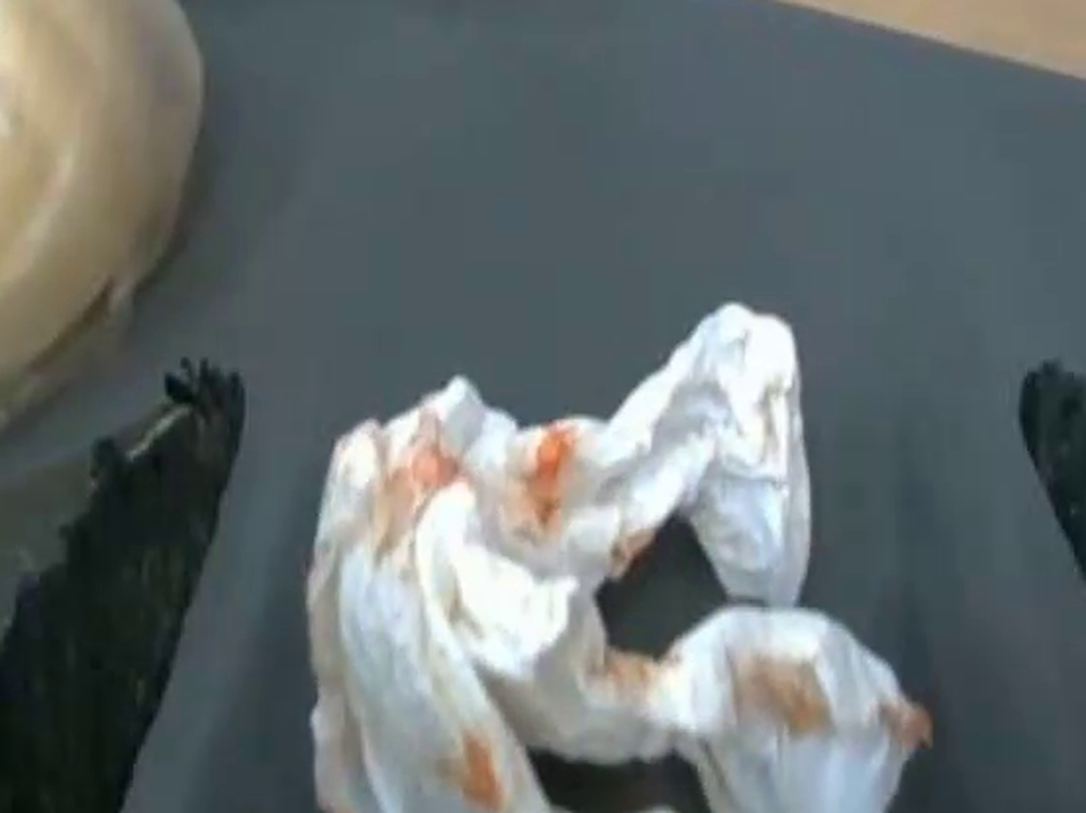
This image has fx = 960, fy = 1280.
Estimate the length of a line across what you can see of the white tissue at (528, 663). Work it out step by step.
Physical size ≈ 6.8 cm
Edges: (313, 740), (806, 564)
Size in the image = sqrt((806 - 313)^2 + (740 - 564)^2) = 523 px
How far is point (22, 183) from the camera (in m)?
0.125
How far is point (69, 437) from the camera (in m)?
0.141
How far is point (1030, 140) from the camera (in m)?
0.206
